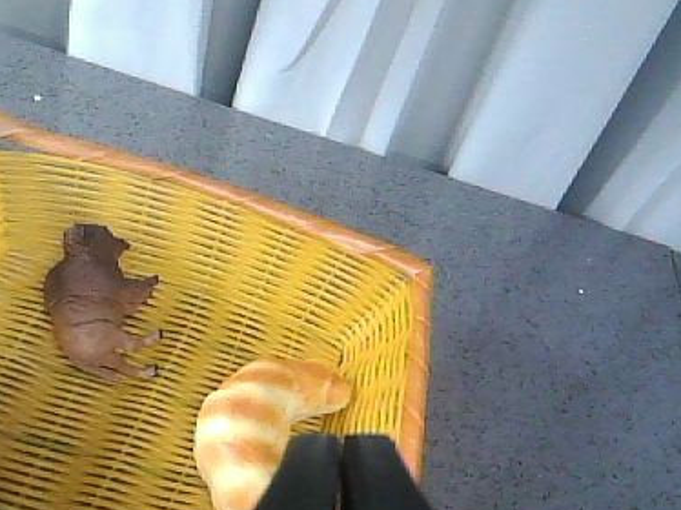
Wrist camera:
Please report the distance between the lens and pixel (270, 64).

27.1 inches.

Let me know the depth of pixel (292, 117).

28.2 inches.

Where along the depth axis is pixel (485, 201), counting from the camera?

28.6 inches.

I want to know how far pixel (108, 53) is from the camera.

27.8 inches.

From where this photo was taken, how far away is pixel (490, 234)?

27.6 inches.

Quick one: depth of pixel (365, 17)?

25.1 inches.

